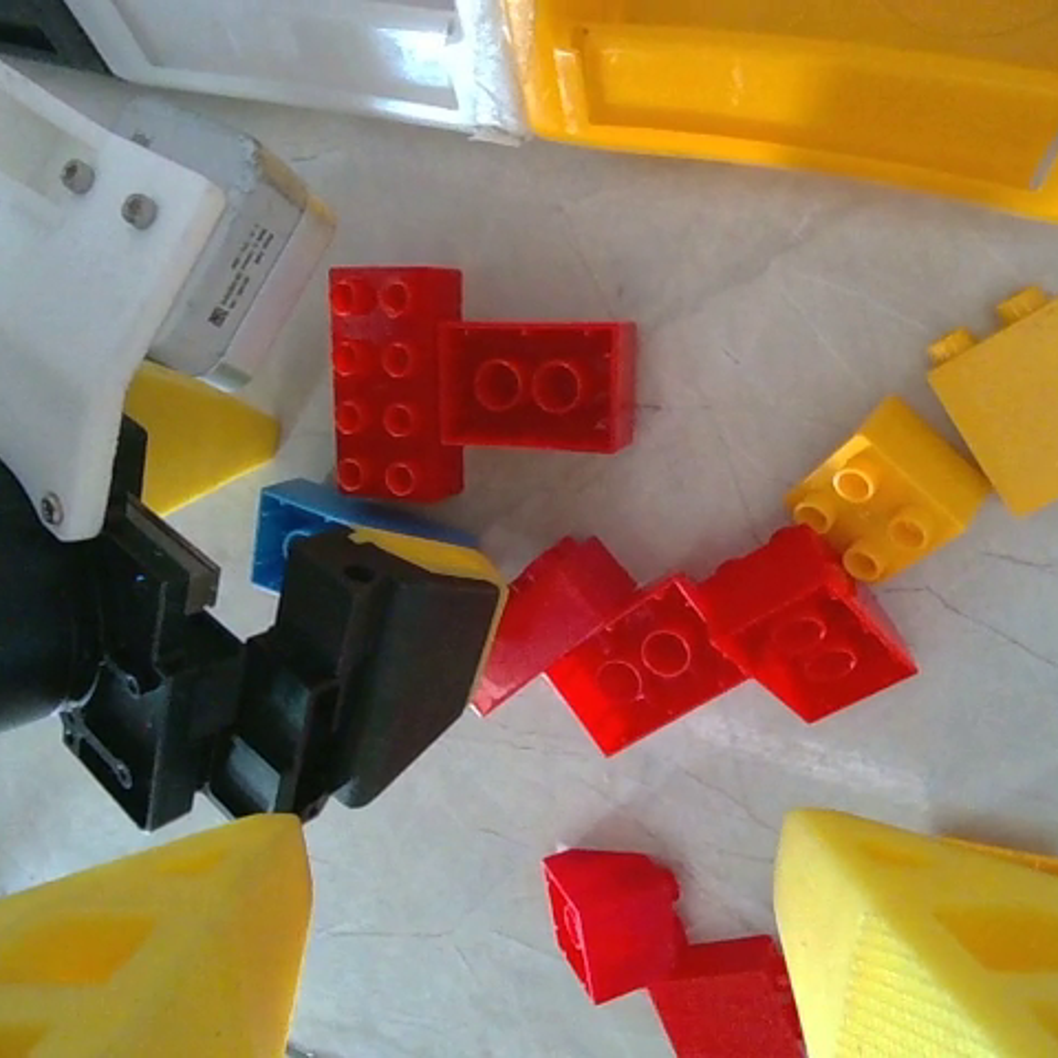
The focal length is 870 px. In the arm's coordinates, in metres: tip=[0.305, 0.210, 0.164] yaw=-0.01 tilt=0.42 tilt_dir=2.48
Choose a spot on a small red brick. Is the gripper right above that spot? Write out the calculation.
Small red brick: pixel (611, 915)
Where the gripper would land: (715, 569)
Gap right in the picture ≈ -0.027 m
Gap up in the picture ≈ -0.105 m
Picture right, in the arm's axes = (cos(yaw), sin(yaw)) = (cos(-0.01), sin(-0.01)) = (1.000, -0.010)
Picture up, in the arm's axes = (-sin(yaw), cos(yaw)) = (0.010, 1.000)
Move = gap right × picture right + gap up × picture up = -0.027 × (1.000, -0.010) + (-0.105) × (0.010, 1.000) = (-0.028, -0.105) m
Target = tip + move = (0.305, 0.210) + (-0.028, -0.105) = (0.277, 0.105) m
Length of the move = √((-0.028)² + (-0.105)²) = 0.109 m
Lined up (within 0.02 m)? 0.109 ≥ 0.02, so no
